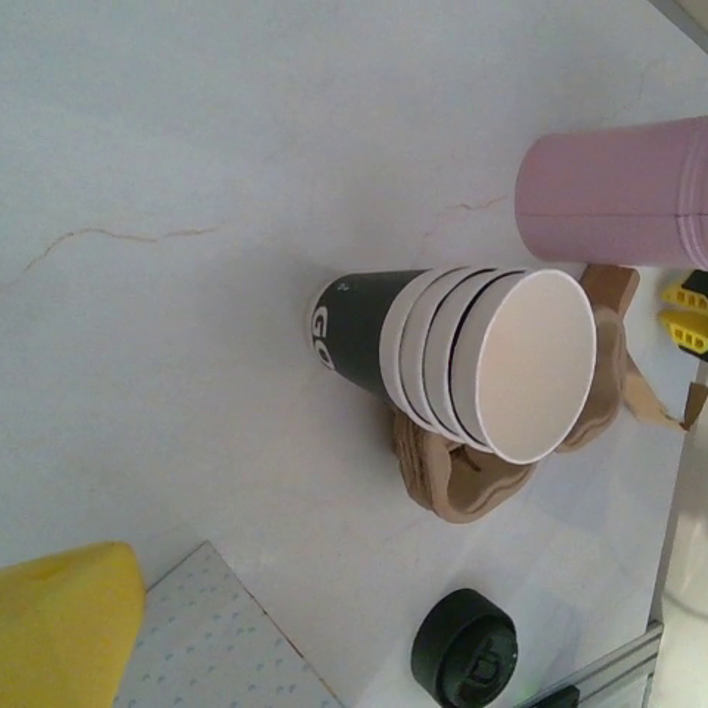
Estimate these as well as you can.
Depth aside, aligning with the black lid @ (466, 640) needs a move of 3cm right and 33cm down.
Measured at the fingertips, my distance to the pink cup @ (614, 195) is 36cm.
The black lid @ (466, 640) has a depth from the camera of 46cm.
